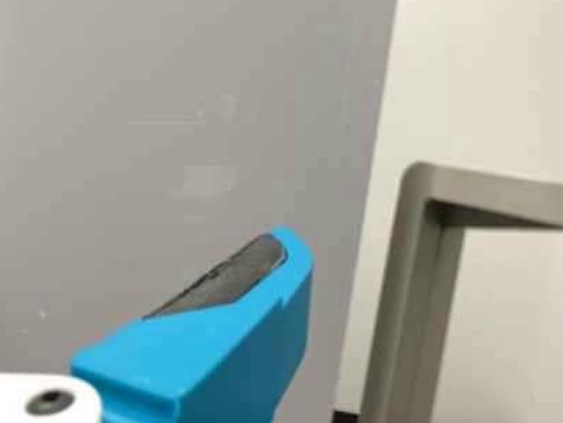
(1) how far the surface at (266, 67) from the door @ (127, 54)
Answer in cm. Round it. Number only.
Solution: 7
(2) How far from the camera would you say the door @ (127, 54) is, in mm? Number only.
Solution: 315
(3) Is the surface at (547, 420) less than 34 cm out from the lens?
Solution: no
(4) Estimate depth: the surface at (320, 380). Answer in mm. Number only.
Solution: 344
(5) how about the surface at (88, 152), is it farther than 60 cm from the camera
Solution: no
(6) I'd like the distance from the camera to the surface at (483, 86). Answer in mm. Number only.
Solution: 741
